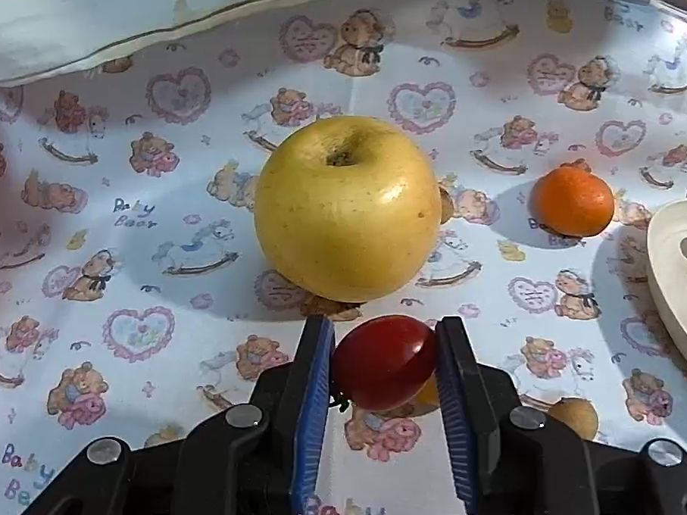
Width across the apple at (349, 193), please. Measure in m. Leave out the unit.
0.079

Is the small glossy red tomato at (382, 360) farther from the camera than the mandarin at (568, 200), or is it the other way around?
mandarin

